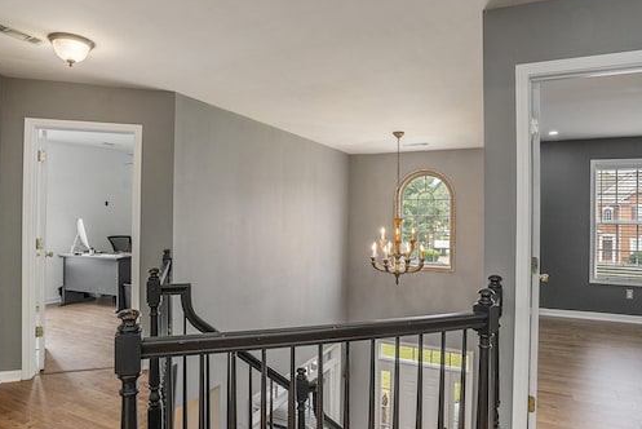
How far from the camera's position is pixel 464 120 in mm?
5024

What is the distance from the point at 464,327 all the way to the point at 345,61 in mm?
2191

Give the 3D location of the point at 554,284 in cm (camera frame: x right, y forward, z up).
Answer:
(338, 622, -101)

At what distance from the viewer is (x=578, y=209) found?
6.11 meters

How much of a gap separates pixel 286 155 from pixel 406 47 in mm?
3255

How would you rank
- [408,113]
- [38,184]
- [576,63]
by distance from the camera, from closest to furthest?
[576,63] → [38,184] → [408,113]

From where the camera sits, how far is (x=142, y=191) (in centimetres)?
398

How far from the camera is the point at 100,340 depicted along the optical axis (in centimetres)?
496

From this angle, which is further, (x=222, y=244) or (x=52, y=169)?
(x=52, y=169)

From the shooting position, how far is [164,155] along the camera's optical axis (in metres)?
3.99

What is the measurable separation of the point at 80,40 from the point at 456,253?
19.9 feet

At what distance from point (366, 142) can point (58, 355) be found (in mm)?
4633

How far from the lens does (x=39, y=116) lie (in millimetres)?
3757

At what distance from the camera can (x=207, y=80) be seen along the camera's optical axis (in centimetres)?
369

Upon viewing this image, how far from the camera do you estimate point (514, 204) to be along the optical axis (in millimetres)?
2188

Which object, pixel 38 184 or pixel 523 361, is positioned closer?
pixel 523 361

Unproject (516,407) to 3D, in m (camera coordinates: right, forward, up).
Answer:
(0.96, 2.15, -0.95)

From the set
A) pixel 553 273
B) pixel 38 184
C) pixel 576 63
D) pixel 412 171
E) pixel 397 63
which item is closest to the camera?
pixel 576 63

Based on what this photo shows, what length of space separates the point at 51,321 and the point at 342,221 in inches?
176

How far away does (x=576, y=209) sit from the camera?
241 inches

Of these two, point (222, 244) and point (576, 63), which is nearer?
point (576, 63)

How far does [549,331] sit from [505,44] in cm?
426

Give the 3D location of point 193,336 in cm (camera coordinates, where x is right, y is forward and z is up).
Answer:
(-38, 134, -36)
